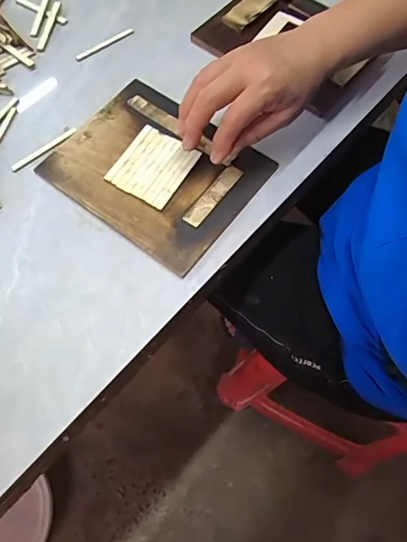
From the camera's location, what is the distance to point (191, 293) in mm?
390

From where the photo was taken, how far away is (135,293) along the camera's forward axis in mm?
391

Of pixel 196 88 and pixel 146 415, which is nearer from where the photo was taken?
pixel 196 88

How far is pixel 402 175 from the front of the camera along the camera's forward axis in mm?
332

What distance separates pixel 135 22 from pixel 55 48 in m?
0.105

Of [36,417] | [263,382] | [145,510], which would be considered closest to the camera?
[36,417]

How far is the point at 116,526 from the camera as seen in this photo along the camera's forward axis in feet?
3.013

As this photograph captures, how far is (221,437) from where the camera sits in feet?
3.213

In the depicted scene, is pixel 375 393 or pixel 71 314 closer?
pixel 71 314

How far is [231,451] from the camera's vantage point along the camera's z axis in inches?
38.23

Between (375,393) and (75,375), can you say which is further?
(375,393)

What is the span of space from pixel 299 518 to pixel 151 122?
88.2 cm

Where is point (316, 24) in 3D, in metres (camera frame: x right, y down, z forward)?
(0.102, -0.224, 0.387)

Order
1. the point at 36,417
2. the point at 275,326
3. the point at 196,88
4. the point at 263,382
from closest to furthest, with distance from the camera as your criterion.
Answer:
the point at 36,417
the point at 196,88
the point at 275,326
the point at 263,382

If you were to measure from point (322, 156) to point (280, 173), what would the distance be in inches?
2.03

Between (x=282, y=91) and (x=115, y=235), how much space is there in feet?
0.653

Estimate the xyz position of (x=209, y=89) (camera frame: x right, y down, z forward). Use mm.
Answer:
(5, -158, 371)

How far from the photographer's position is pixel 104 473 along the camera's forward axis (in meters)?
0.951

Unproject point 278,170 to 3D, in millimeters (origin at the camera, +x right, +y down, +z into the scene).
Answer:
(78, -105, 444)

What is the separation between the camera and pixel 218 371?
105.5cm

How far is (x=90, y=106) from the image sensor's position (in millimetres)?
483

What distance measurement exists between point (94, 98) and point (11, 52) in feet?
0.402

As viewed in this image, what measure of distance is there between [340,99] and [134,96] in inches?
9.20
